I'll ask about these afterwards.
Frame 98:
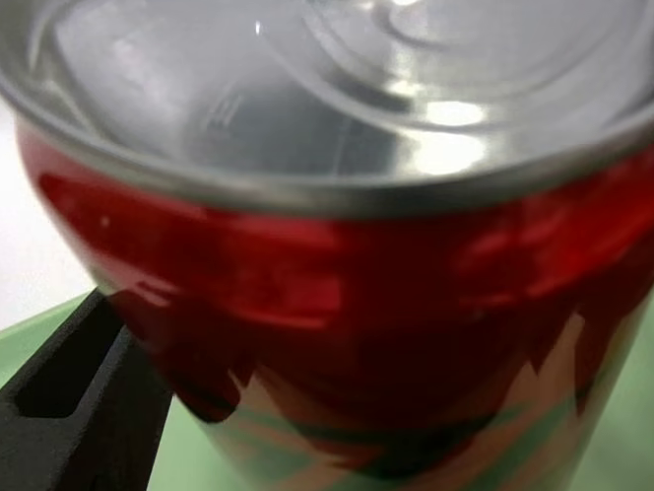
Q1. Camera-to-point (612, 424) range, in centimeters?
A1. Depth: 17 cm.

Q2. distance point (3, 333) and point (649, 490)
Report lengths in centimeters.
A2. About 19 cm apart.

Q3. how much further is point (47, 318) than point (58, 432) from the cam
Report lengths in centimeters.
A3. Roughly 13 cm.

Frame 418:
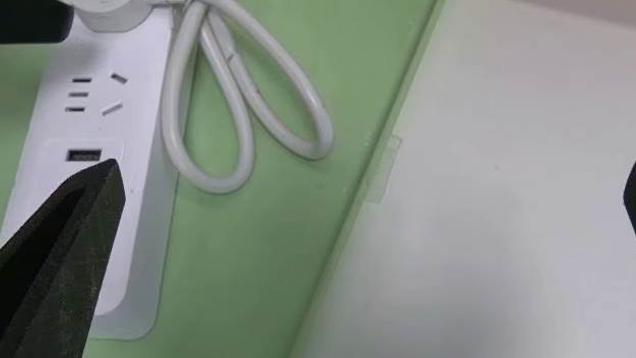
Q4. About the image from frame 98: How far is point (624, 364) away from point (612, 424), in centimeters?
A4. approx 2 cm

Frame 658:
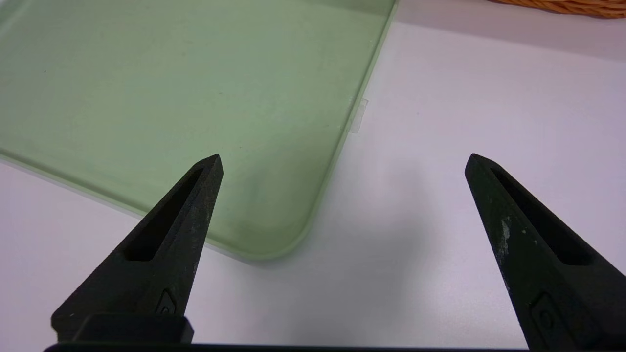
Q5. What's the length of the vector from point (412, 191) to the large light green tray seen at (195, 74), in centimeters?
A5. Around 20 cm, point to point.

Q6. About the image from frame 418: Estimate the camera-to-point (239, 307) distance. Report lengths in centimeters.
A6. Point (239, 307) sits about 23 cm away.

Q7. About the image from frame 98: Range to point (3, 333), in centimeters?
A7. 20 cm from the camera.

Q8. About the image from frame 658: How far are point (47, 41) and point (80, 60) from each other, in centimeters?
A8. Around 5 cm.

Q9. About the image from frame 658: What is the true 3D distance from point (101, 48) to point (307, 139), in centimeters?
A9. They're about 22 cm apart.

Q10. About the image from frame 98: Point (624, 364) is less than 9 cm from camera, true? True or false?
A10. False

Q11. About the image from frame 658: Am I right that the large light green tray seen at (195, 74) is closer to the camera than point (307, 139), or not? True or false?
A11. False

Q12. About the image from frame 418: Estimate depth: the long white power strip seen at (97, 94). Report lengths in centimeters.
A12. It's 24 cm away.

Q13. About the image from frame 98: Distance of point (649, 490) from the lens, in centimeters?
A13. 16 cm, roughly.

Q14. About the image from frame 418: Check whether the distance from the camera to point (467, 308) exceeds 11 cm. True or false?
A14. True

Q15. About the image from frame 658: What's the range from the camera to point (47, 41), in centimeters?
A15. Approximately 31 cm.

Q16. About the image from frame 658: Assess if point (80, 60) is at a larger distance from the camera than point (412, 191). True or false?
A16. True

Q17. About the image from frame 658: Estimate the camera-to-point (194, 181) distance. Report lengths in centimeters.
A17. About 10 cm from the camera.

